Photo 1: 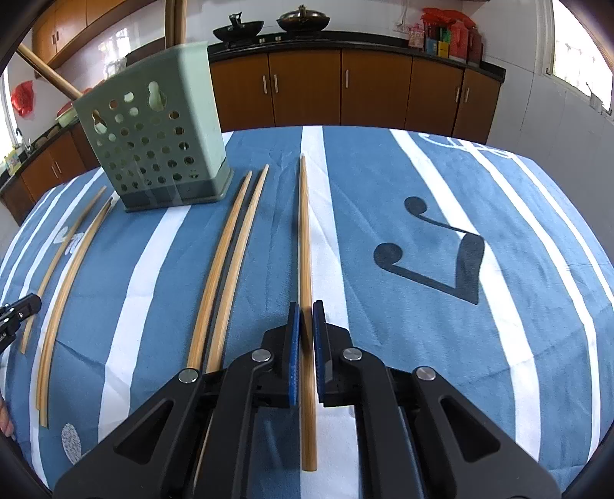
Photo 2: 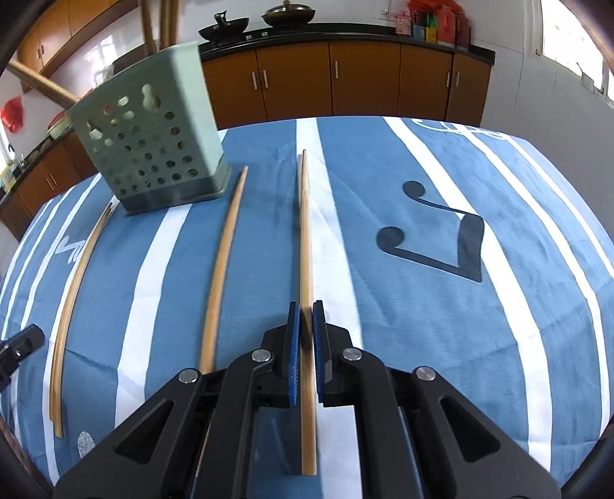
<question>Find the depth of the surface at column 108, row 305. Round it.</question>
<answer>The depth is 5 inches.</answer>
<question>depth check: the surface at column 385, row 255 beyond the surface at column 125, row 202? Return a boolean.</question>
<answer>False</answer>
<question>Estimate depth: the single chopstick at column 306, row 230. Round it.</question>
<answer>Its depth is about 7 inches.</answer>
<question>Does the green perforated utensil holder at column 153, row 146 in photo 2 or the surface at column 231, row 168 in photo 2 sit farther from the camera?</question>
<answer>That's the surface at column 231, row 168 in photo 2.</answer>
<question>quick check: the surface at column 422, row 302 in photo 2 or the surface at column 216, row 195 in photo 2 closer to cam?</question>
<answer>Closer: the surface at column 422, row 302 in photo 2</answer>
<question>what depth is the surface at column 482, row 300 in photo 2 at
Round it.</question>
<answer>That's 5 inches.</answer>
